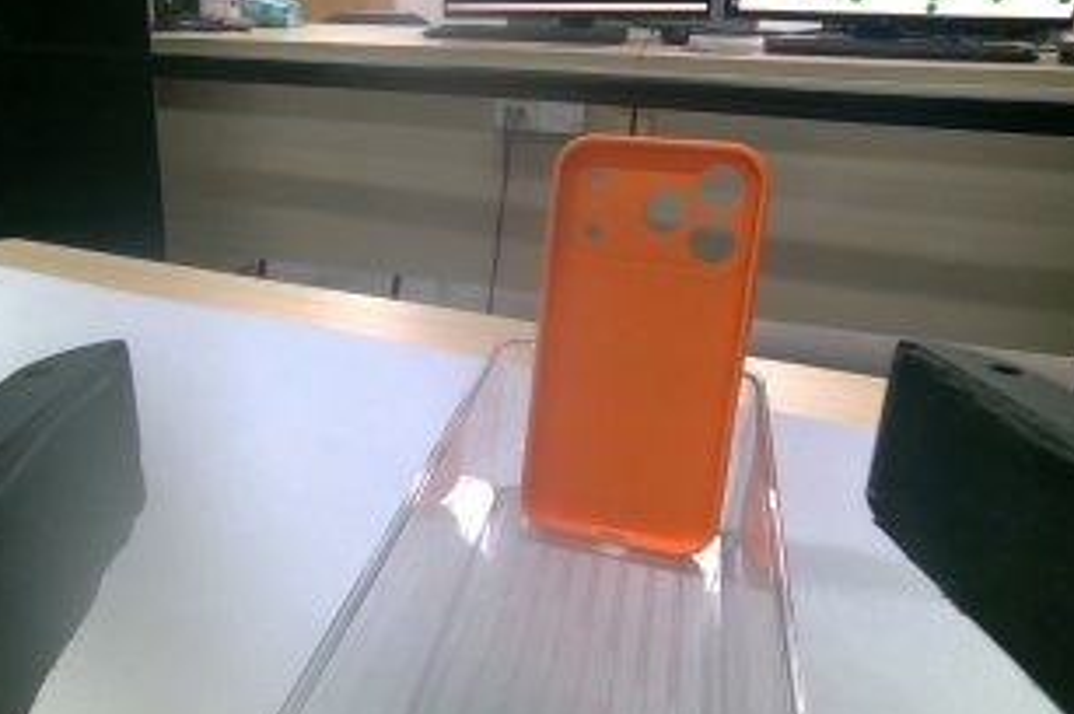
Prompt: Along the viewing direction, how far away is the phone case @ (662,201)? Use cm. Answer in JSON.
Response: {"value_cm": 27.8}

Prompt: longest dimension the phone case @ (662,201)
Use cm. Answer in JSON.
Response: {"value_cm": 15.3}

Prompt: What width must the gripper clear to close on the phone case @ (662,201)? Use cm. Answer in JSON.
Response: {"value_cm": 7.4}

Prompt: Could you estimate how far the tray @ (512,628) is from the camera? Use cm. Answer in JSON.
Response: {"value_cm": 26.0}

